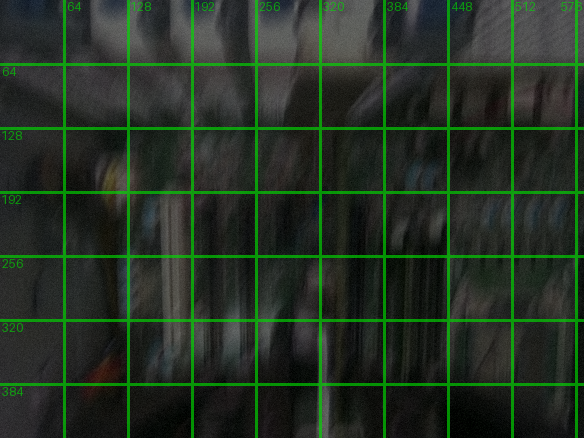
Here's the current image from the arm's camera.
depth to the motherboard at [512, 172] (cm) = 20.9
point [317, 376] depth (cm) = 11.1
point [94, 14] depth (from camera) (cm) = 9.1
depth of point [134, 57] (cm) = 11.1
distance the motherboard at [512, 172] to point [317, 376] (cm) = 17.4
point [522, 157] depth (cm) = 21.0
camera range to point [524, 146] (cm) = 20.9
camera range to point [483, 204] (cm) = 21.1
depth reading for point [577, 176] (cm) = 21.3
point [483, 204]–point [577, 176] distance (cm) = 6.1
